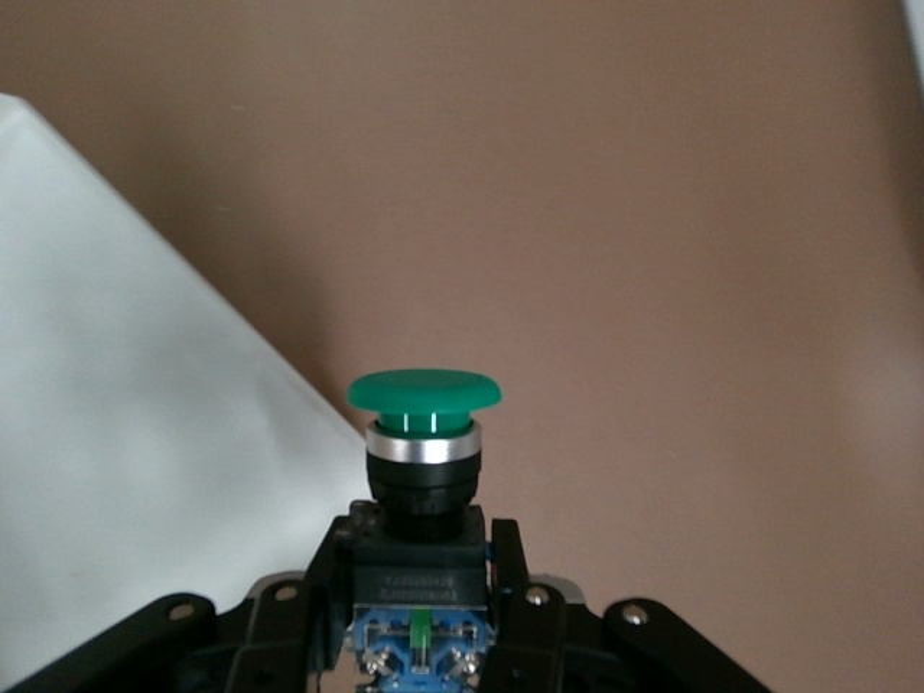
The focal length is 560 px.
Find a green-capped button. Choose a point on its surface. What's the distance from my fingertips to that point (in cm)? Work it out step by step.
Where the fingertips would meet: pixel (428, 552), depth: about 16.4 cm
Green-capped button: pixel (422, 403), depth: about 13.2 cm
Ahead = object depth - fingertip depth = 13.2 - 16.4 = -3.2 cm
Right of the fingertips: about 0.1 cm
Down from the fingertips: about -4.7 cm
Distance = sqrt(ahead^2 + right^2 + down^2) = sqrt((-3.2)^2 + 0.1^2 + (-4.7)^2) = 5.7 cm
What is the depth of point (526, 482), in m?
0.368
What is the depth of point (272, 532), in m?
0.264
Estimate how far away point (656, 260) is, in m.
0.388
